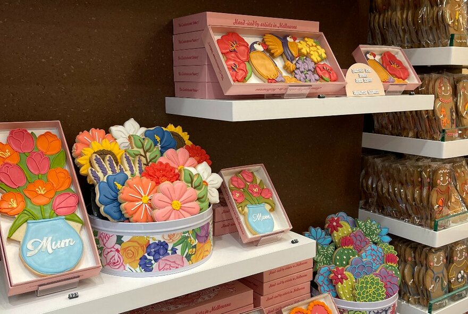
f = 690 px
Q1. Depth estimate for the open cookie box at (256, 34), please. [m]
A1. Roughly 1.397 meters.

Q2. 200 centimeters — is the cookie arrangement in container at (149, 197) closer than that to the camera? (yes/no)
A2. Yes.

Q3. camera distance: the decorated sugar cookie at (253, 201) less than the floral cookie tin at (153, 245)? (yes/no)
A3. No.

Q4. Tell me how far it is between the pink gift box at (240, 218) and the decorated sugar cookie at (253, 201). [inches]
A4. Roughly 2.1 inches.

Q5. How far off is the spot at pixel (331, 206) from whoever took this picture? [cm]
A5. Roughly 183.6 centimeters.

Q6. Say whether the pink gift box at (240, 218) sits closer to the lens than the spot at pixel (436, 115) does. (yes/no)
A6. Yes.

